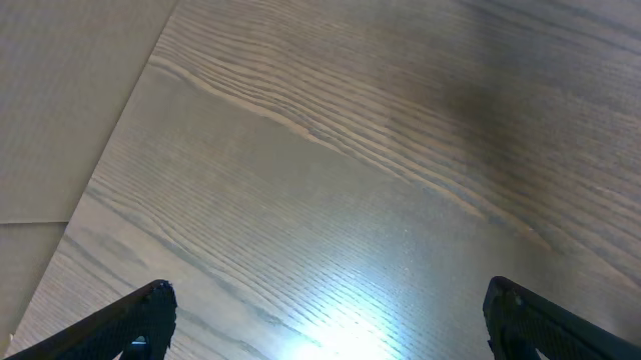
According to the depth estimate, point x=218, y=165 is 38.6 centimeters from the camera.
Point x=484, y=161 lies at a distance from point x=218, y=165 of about 29.0 centimeters.
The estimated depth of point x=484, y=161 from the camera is 32.0 centimeters.
